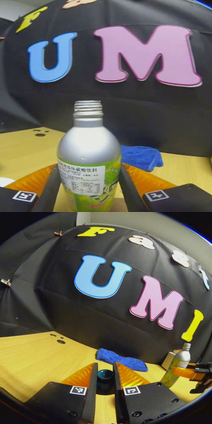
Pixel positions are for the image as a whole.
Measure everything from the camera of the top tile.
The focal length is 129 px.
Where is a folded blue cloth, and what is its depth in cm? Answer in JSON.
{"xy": [141, 156], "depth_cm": 40.1}
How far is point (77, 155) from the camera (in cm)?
10.6
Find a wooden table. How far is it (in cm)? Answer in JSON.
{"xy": [16, 153], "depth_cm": 38.7}
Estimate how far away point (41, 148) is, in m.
0.460
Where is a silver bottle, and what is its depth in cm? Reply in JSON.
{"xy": [89, 158], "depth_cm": 10.4}
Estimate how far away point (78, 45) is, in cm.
42.5
